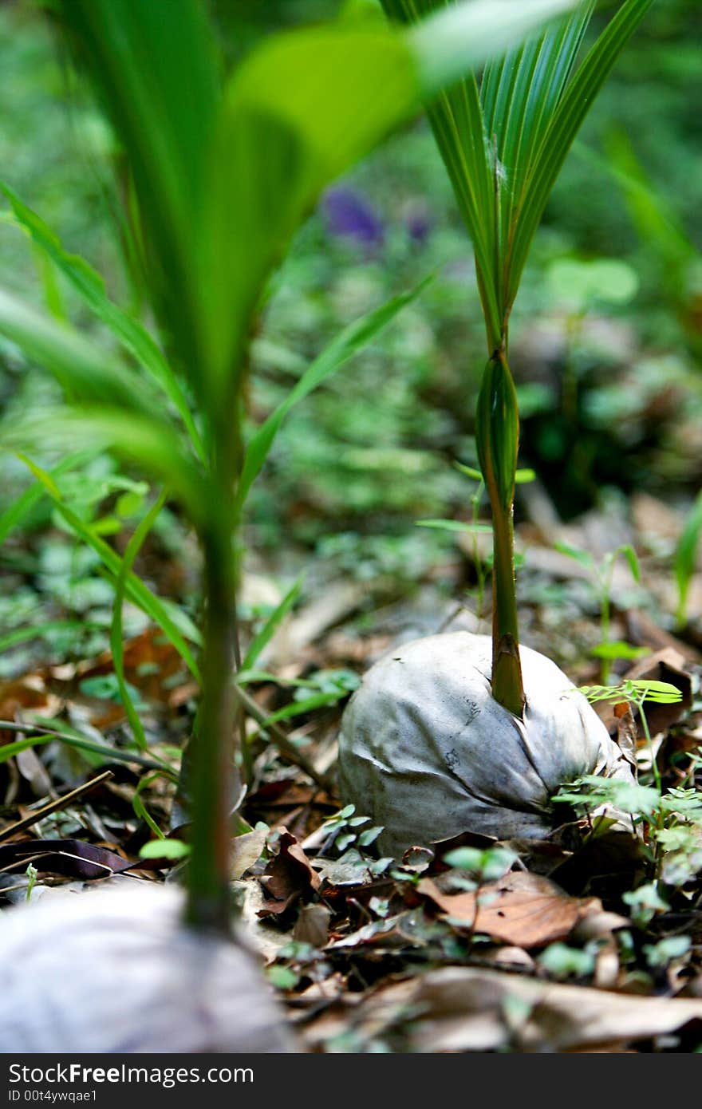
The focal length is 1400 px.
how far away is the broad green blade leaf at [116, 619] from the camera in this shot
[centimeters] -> 94.9
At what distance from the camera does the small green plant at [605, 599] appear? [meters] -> 1.093
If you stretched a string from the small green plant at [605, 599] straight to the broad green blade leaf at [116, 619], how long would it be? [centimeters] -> 38.5
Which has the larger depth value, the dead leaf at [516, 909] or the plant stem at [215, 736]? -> dead leaf
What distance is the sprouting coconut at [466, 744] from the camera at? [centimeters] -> 87.9
